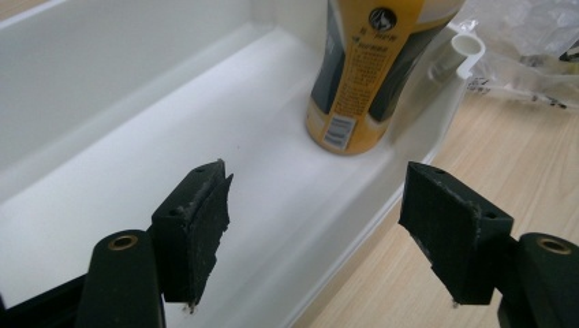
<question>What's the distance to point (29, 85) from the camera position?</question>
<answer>179 mm</answer>
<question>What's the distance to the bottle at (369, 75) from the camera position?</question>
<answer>151 mm</answer>
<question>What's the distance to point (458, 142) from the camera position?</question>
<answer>233 mm</answer>
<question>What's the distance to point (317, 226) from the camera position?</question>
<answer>197 mm</answer>
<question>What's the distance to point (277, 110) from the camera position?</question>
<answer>237 mm</answer>
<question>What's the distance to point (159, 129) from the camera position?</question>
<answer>225 mm</answer>
